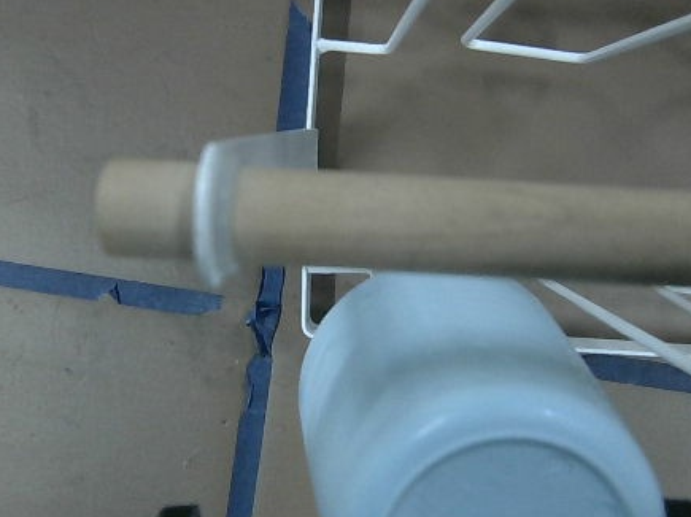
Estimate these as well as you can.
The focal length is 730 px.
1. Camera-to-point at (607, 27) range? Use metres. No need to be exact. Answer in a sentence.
From where the picture was taken, the point at (607, 27) is about 0.25 m away.
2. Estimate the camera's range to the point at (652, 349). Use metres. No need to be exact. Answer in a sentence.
In this image, the depth of the point at (652, 349) is roughly 0.27 m.
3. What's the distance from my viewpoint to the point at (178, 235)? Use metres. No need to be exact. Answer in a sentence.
The range from the camera to the point at (178, 235) is 0.10 m.
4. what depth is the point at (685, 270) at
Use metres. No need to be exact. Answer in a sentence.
From the lens, the point at (685, 270) is about 0.09 m away.
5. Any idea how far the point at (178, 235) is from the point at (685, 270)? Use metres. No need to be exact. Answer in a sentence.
The distance from the point at (178, 235) to the point at (685, 270) is 0.07 m.
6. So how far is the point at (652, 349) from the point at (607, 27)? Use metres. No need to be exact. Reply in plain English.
Straight-line distance, the point at (652, 349) to the point at (607, 27): 0.12 m.
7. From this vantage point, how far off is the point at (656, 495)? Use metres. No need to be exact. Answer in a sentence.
In this image, the depth of the point at (656, 495) is roughly 0.12 m.
